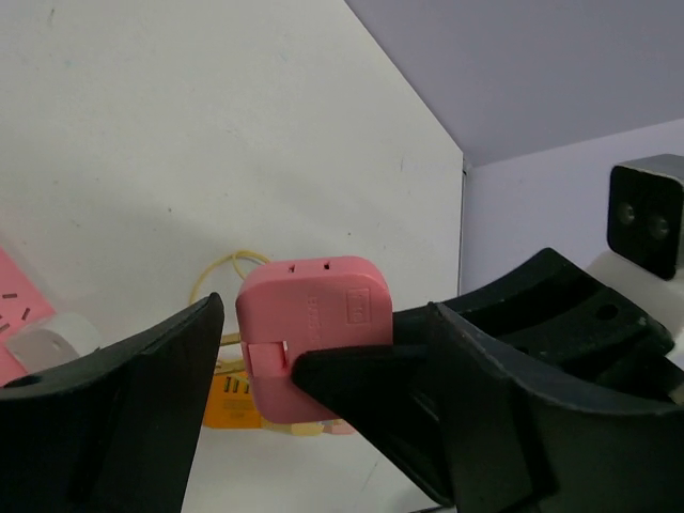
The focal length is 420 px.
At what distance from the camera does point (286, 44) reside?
50.6cm

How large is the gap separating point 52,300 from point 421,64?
650 mm

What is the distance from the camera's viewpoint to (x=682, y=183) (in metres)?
0.149

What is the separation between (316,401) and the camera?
166 mm

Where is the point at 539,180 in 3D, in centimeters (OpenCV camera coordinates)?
(42.1, -16.8, 88.2)

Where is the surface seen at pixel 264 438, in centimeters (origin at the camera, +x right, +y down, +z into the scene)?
(-7.7, 18.3, 42.5)

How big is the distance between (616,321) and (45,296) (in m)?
0.332

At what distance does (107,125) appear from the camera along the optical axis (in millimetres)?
331

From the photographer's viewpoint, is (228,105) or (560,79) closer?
(228,105)

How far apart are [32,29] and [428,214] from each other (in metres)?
0.609

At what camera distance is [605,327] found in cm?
14.1

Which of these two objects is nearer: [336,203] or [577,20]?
[336,203]

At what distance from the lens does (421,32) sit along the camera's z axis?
0.647 meters

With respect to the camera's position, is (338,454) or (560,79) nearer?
(338,454)

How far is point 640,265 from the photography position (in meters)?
0.172

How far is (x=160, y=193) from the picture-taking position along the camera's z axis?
1.185ft

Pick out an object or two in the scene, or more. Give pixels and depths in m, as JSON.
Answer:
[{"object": "flat pink plug", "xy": [310, 310], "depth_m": 0.152}]

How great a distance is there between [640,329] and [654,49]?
69.5 cm
